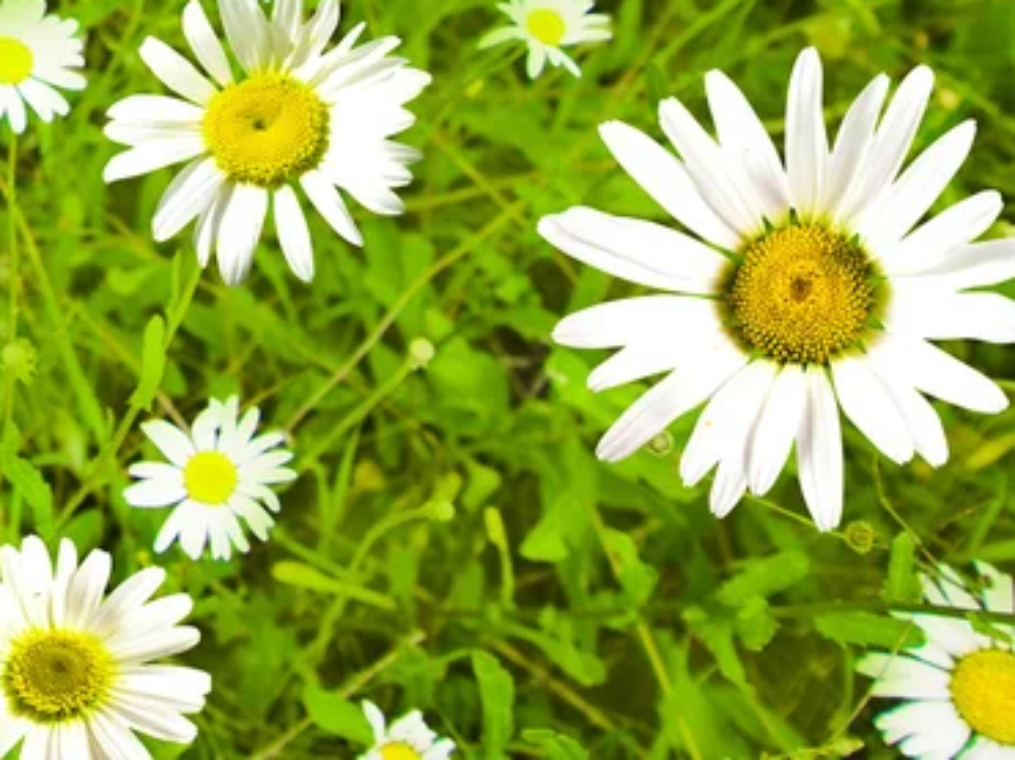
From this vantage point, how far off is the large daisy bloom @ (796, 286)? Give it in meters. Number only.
0.225

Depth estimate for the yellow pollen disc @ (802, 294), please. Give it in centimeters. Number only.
22.5

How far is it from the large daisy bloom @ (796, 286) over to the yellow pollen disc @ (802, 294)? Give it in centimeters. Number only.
0.1

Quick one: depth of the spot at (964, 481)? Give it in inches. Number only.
11.7

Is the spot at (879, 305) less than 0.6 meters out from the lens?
Yes

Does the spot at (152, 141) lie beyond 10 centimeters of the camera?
Yes

